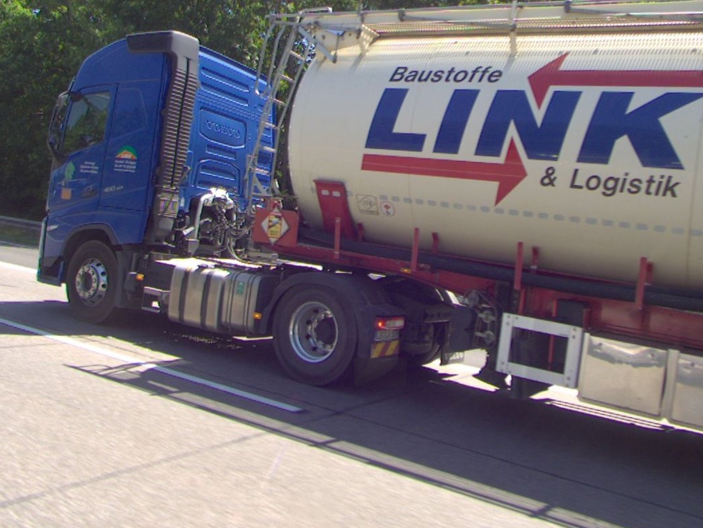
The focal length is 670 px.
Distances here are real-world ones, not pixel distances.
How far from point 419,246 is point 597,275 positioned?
1753 mm

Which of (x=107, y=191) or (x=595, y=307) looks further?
(x=107, y=191)

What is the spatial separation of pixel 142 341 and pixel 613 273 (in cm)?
538

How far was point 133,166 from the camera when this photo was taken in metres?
8.35

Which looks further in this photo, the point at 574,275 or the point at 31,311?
the point at 31,311

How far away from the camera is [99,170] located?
28.7ft

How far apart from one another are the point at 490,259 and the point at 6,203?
125 ft

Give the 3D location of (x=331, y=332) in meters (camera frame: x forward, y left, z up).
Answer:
(6.80, 0.19, -0.67)

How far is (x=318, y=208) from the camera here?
763 centimetres

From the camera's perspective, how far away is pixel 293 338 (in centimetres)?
708

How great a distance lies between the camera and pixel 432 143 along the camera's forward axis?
6.24 metres

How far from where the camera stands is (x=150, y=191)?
8245 millimetres

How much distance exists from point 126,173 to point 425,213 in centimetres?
402

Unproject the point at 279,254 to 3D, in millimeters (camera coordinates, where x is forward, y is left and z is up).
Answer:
(8945, 954, 122)

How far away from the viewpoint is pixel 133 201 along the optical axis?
841 centimetres

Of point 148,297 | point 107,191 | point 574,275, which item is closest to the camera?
point 574,275

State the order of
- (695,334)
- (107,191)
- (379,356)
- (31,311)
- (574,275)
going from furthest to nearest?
(31,311) > (107,191) > (379,356) > (574,275) > (695,334)

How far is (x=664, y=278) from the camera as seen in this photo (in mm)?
5630

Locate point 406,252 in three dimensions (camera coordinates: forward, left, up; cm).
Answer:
(631, -52, 11)

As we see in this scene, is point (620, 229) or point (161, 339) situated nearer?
point (620, 229)

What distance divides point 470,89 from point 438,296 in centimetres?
225

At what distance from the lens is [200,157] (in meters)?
7.87

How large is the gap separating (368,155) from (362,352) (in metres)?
1.87
